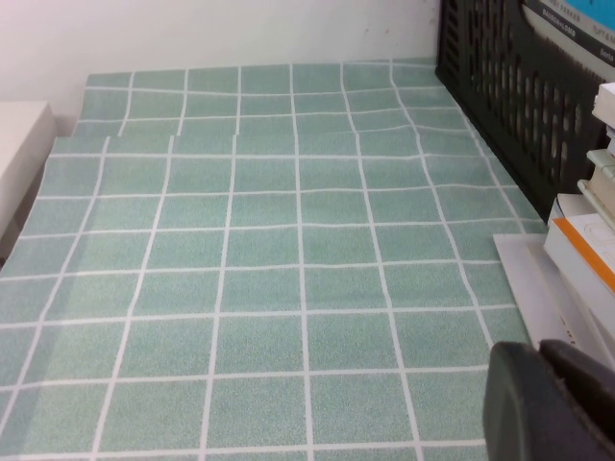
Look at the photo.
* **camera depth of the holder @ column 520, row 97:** 16.3 in
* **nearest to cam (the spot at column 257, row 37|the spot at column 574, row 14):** The spot at column 574, row 14
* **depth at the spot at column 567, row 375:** 3.9 in
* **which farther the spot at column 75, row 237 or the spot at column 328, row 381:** The spot at column 75, row 237
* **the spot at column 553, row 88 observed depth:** 14.6 in
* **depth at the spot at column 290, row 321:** 13.4 in
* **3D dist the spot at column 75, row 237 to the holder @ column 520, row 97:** 12.7 in
